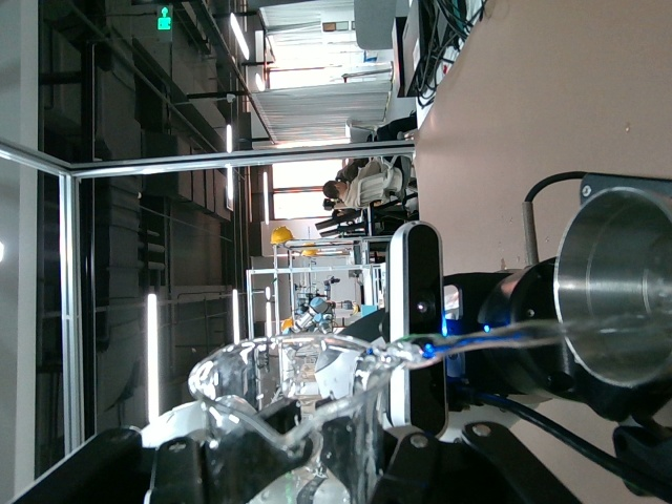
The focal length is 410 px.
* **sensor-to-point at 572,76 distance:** 426 mm.
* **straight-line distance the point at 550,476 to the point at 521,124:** 559 mm.
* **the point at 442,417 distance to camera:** 178 mm.
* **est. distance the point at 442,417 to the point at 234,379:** 101 mm.
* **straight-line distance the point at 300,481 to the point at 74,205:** 1511 mm.
